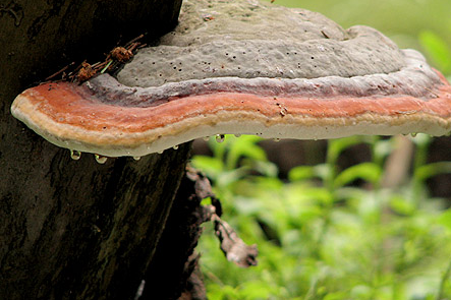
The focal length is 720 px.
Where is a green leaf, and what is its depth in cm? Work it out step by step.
Position in the image: (359, 173)
Edge pixels: (335, 179), (381, 169)
Apparent size = √((381 - 335)² + (179 - 169)²) = 47 px
Physical size ≈ 2.4 cm
Distance = focal length × physical size / apparent size = 720 × 2.4 / 47 = 36.8 cm
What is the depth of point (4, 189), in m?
0.19
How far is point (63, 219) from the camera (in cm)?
19.6
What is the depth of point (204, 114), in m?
0.15
